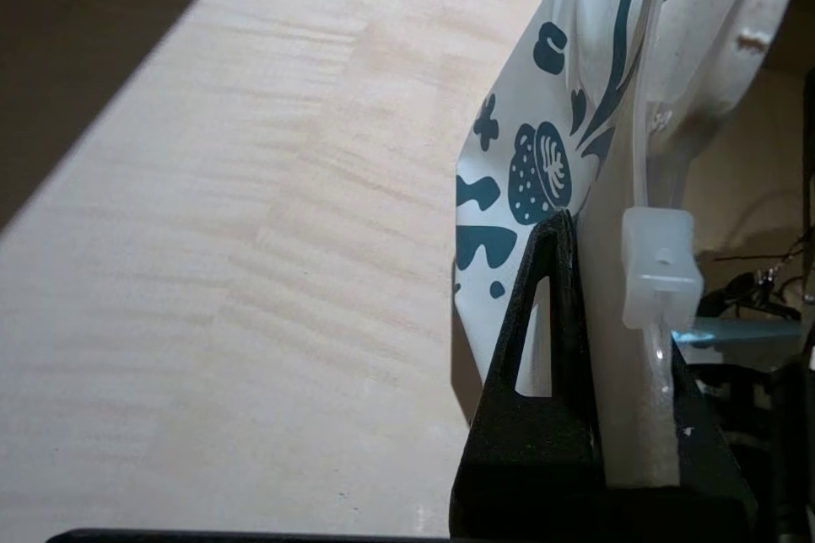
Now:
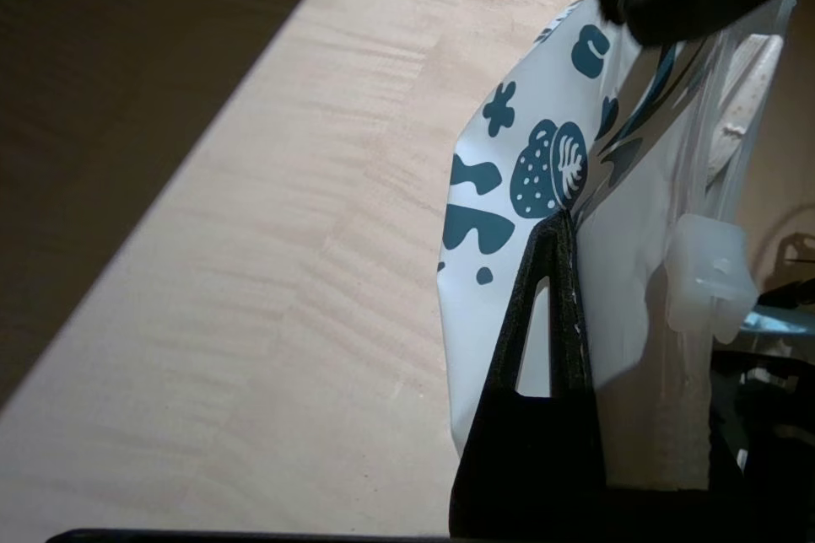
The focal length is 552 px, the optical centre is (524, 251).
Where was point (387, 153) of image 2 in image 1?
[323, 134]
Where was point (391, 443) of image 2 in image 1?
[368, 449]
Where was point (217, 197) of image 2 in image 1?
[114, 192]
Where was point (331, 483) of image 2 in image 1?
[297, 510]
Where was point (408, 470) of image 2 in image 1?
[393, 479]
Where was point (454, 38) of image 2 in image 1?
[384, 22]
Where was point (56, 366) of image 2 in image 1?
out of view
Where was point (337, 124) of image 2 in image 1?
[260, 108]
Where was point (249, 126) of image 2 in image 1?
[151, 114]
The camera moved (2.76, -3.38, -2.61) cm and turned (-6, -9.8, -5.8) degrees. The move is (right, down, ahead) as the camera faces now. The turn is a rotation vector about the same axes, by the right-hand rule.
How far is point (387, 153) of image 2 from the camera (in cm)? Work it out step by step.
In image 1: (323, 134)
Lens distortion: small
Without the rotation = (323, 134) rotated by (6, 9.8, 5.8) degrees = (436, 64)
Disparity in y = 64 - 153 = -89 px
Pixels from centre = 64 - 251 = -187 px
Depth = (focal length × move down - pixels from centre × move ahead) / disparity = (552 × (-3.38) - (-187) × (-2.61)) / (-89) = (-1865.76 - 488.07) / (-89) = -2353.83 / (-89) = 26.4 cm
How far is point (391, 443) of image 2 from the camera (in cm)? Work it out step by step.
In image 1: (368, 449)
Lens distortion: small
Without the rotation = (368, 449) rotated by (6, 9.8, 5.8) degrees = (454, 369)
Disparity in y = 369 - 443 = -74 px
Pixels from centre = 369 - 251 = 118 px
Depth = (focal length × move down - pixels from centre × move ahead) / disparity = (552 × (-3.38) - 118 × (-2.61)) / (-74) = (-1865.76 - (-307.98)) / (-74) = -1557.78 / (-74) = 21.1 cm
